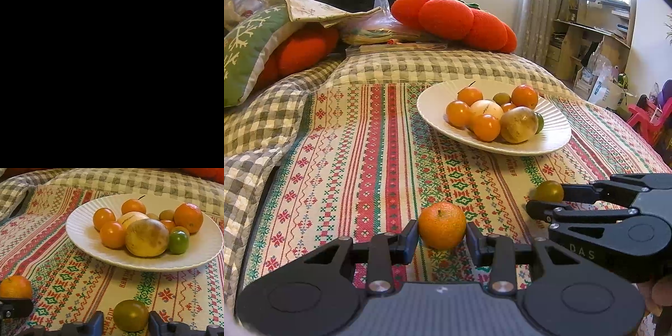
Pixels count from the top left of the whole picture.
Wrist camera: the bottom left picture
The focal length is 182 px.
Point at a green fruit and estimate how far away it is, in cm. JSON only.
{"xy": [131, 315], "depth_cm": 15.0}
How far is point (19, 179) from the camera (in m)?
0.35
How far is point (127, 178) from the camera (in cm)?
35.1
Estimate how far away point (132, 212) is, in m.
0.24
